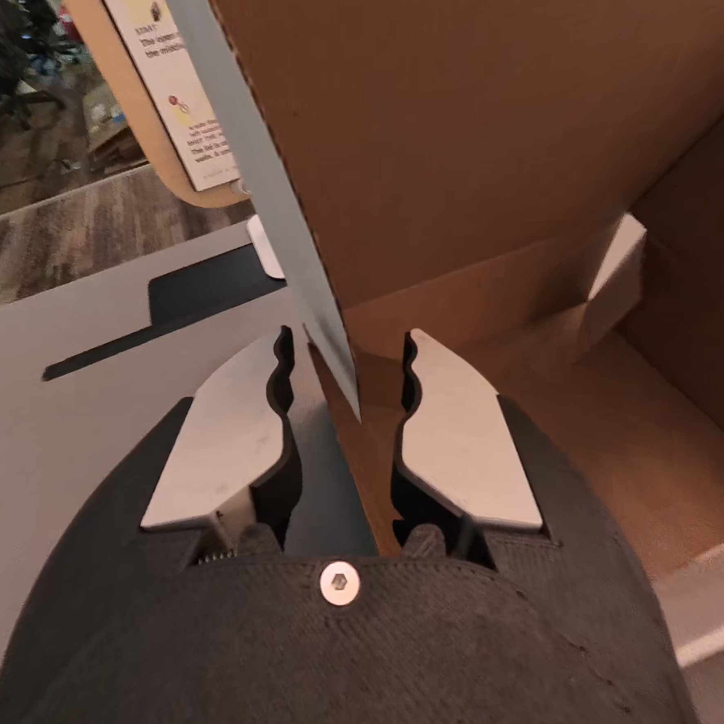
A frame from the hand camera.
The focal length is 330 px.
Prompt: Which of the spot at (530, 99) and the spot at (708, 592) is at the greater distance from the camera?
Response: the spot at (708, 592)

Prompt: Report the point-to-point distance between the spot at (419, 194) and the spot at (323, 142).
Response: about 7.1 centimeters

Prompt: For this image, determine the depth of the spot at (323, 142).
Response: about 13.1 centimeters

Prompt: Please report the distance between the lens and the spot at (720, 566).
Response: about 23.9 centimeters

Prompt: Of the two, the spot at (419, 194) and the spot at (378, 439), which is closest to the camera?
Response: the spot at (419, 194)

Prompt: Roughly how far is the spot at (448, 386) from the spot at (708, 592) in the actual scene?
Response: about 25.9 centimeters

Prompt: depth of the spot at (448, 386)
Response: about 9.6 centimeters

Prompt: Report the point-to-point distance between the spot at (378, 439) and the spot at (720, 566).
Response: about 25.0 centimeters

